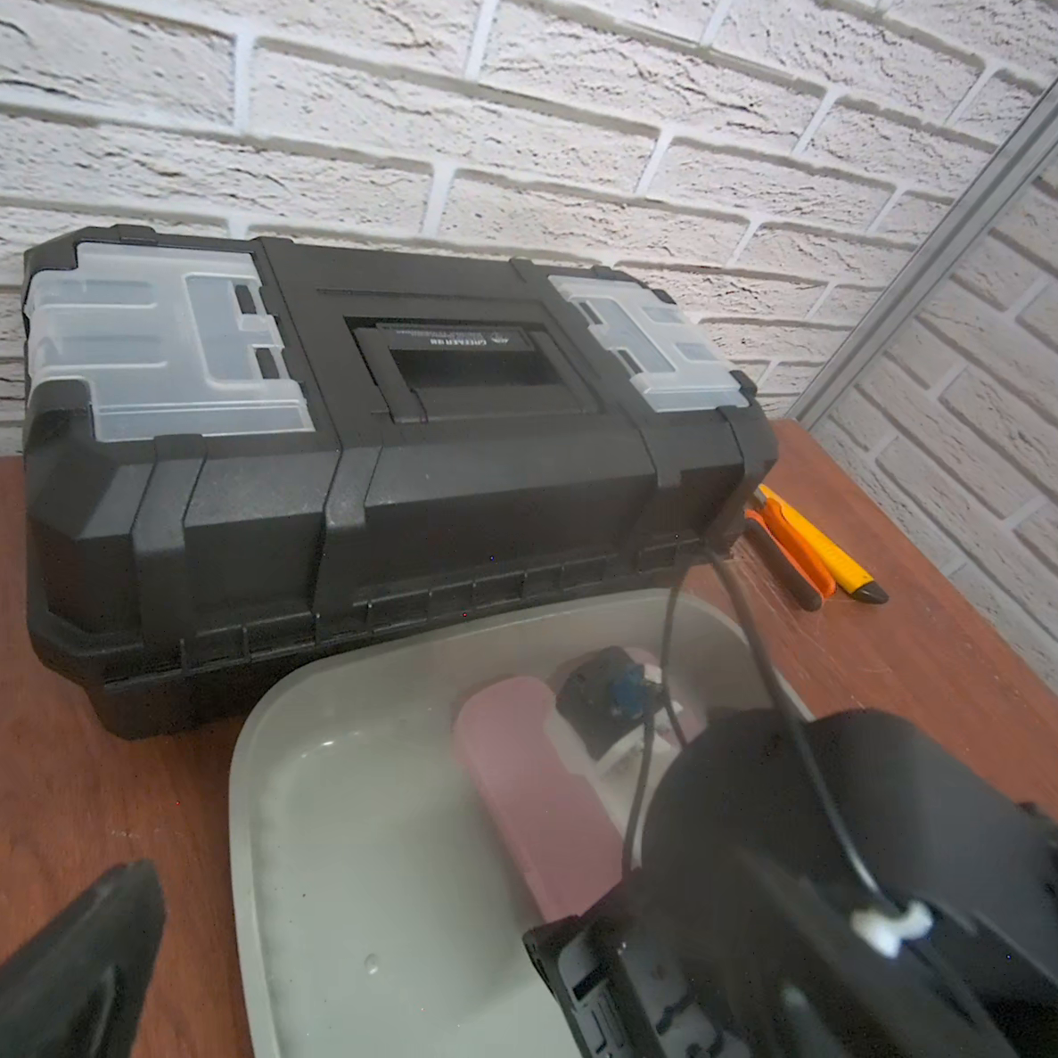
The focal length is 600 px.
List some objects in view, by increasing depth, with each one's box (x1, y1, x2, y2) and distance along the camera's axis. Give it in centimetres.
1. black toolbox: [24, 226, 776, 738], 23.2 cm
2. white plastic tray: [230, 590, 767, 1058], 30.5 cm

